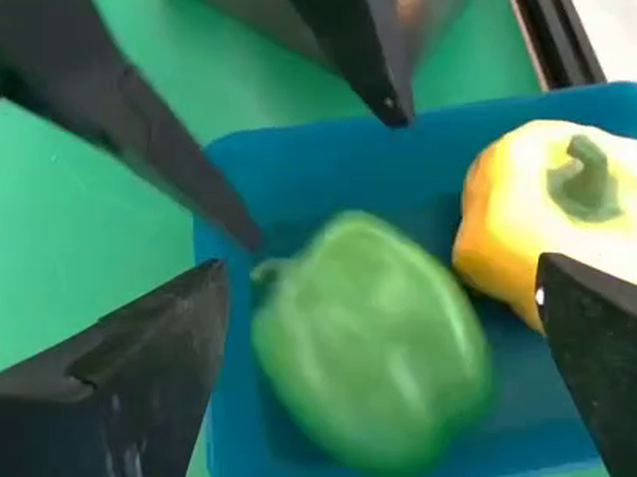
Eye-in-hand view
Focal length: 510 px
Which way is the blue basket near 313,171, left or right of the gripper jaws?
left
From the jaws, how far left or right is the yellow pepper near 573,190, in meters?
0.069 meters to the right
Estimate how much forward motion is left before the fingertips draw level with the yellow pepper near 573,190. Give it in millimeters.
56 millimeters
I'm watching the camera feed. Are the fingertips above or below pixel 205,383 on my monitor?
above
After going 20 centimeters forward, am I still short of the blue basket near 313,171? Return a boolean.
false
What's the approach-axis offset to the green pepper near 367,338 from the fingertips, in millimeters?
29 millimeters
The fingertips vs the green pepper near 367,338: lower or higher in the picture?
higher
